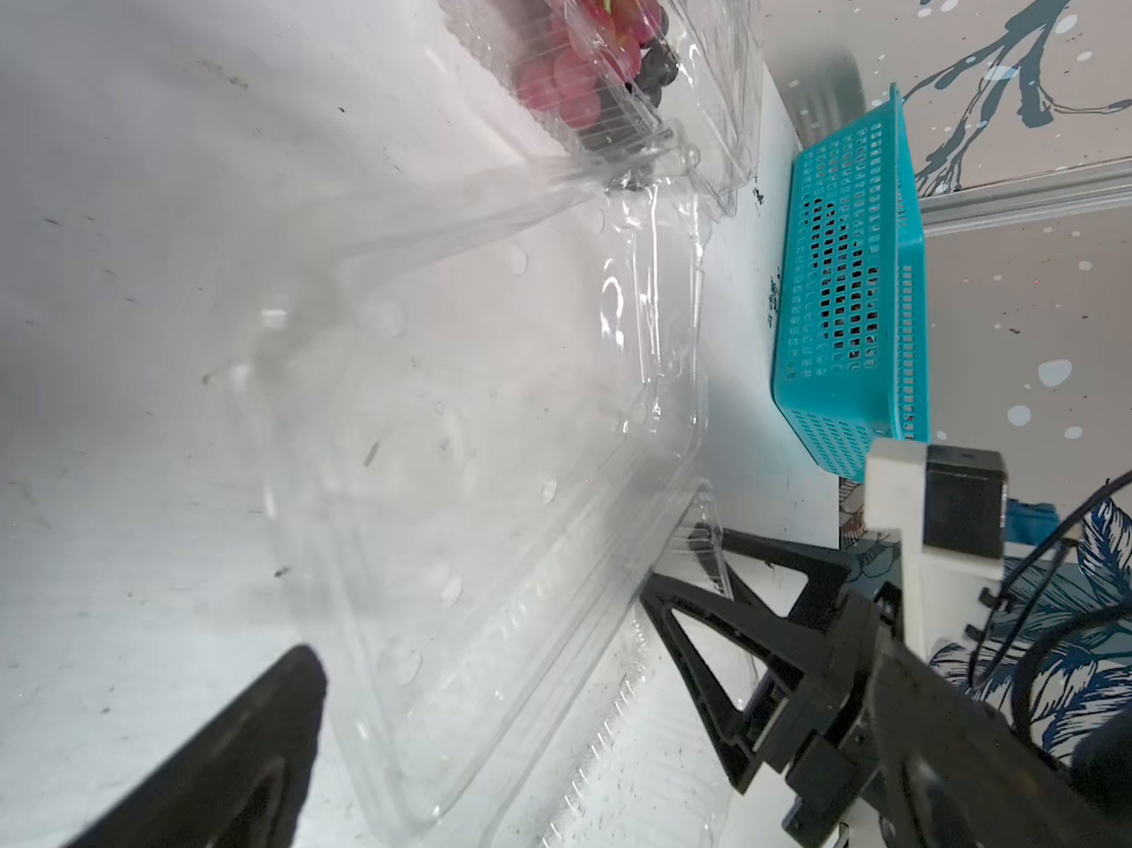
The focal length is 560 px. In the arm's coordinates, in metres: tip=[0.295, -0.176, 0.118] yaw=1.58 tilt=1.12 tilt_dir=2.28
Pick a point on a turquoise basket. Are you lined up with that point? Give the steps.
Turquoise basket: at (850, 337)
Going straight down, the gripper lands at: (268, 585)
Error right in the image ≈ 0.421 m
Error up in the image ≈ 0.115 m
Image right, in the arm's axes = (cos(yaw), sin(yaw)) = (cos(1.58), sin(1.58)) = (-0.009, 1.000)
Image up, in the arm's axes = (-sin(yaw), cos(yaw)) = (-1.000, -0.009)
Move = error right × image right + error up × image up = 0.421 × (-0.009, 1.000) + 0.115 × (-1.000, -0.009) = (-0.119, 0.420) m
Goal = tip + move = (0.295, -0.176) + (-0.119, 0.420) = (0.176, 0.244) m
Distance to move = √((-0.119)² + 0.420²) = 0.437 m
Lined up (within 0.02 m)? 0.437 ≥ 0.02, so no
